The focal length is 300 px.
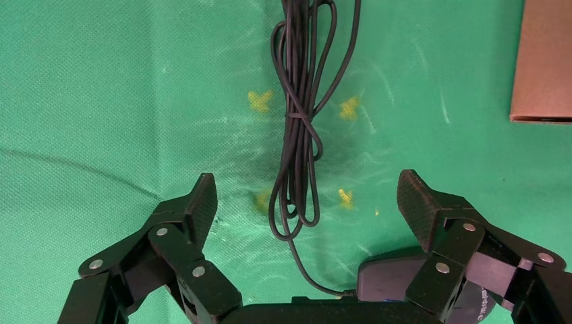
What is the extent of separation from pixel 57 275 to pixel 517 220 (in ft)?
1.086

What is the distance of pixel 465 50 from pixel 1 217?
0.303 metres

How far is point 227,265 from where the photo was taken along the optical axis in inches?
7.64

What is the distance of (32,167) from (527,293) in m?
0.227

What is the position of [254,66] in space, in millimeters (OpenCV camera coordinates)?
(-20, -59, 175)

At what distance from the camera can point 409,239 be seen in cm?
22.1

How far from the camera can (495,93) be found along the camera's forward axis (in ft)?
0.697

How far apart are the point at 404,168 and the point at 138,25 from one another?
18.8cm

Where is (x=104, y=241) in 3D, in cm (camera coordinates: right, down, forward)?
(-11.0, 4.6, 17.4)

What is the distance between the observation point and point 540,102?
19.0 centimetres

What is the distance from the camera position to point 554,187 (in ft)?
0.787

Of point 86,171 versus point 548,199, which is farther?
point 548,199

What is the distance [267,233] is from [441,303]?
0.445 feet

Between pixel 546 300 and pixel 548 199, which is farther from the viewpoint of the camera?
pixel 548 199

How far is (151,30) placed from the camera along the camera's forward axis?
16.0cm

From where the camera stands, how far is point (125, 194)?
0.566 ft

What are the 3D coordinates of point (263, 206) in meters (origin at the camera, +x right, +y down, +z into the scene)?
(-0.016, 0.027, 0.192)

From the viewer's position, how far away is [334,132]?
193mm

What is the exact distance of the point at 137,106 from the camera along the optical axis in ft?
0.543

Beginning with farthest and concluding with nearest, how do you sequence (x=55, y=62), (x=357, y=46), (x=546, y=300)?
(x=357, y=46) → (x=55, y=62) → (x=546, y=300)

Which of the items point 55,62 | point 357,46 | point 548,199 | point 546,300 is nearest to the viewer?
point 546,300

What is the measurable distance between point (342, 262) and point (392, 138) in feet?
0.311

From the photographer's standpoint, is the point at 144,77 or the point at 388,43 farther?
the point at 388,43
